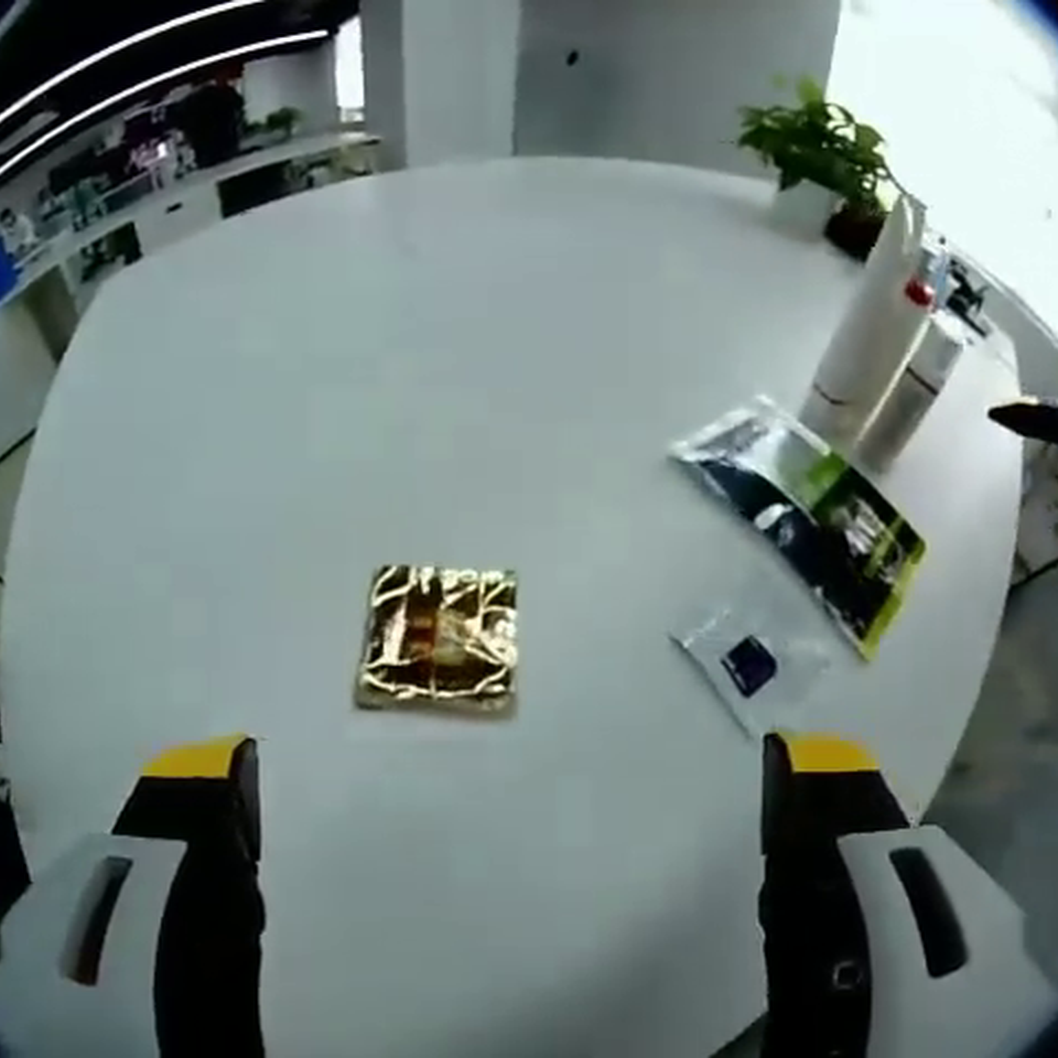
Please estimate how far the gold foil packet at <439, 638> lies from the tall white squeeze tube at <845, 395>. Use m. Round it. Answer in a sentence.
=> Between the gold foil packet at <439, 638> and the tall white squeeze tube at <845, 395>, the distance is 0.29 m.
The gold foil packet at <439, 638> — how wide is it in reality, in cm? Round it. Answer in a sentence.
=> Width-wise, the gold foil packet at <439, 638> comes in at 6 cm.
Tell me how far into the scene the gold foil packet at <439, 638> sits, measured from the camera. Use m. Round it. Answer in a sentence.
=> The z-distance from the camera to the gold foil packet at <439, 638> is 0.19 m.
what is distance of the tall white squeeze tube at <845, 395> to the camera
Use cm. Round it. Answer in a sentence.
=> The tall white squeeze tube at <845, 395> lies at roughly 23 cm from the camera.
